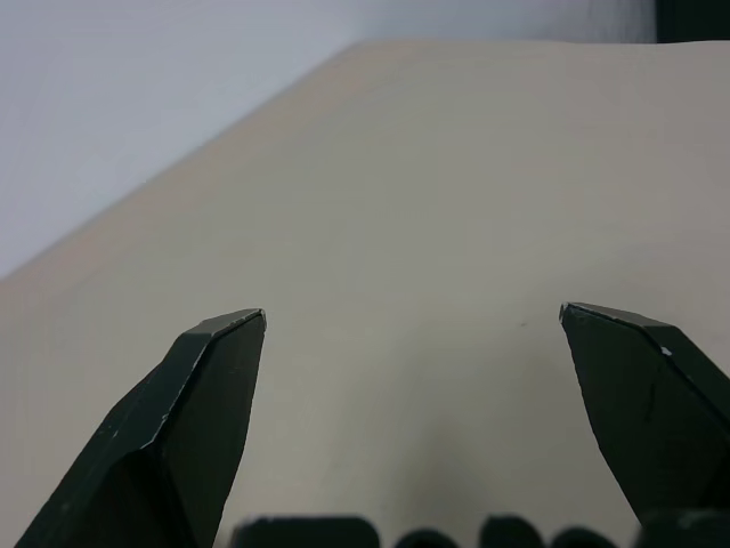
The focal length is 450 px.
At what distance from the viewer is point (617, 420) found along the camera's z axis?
0.265 ft

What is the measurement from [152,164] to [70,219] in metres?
0.11

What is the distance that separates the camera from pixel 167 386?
66mm

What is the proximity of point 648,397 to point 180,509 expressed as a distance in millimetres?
74

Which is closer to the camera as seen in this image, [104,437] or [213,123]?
[104,437]

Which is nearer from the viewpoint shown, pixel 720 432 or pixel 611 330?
pixel 720 432

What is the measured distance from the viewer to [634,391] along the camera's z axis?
0.08 m

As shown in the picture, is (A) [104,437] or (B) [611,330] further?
(B) [611,330]

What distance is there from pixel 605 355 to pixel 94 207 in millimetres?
565

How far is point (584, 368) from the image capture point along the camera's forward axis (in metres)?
0.09

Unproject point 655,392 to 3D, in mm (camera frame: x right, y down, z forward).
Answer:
(47, 19, 71)

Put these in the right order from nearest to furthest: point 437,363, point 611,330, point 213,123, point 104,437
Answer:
point 104,437, point 611,330, point 437,363, point 213,123

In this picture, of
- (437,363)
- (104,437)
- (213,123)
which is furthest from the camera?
(213,123)

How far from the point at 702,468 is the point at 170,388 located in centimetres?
7.6

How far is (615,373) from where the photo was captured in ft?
0.27

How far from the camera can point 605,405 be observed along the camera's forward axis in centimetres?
8.5

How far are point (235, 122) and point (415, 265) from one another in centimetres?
45.1

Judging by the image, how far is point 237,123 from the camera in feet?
2.00

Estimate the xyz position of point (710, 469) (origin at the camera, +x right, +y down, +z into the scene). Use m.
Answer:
(0.048, 0.027, 0.061)

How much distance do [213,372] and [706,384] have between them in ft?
0.24

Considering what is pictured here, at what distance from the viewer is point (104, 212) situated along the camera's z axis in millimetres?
544

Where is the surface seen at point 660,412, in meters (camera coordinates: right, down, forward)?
(0.047, 0.022, 0.070)

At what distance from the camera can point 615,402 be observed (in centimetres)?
8.2
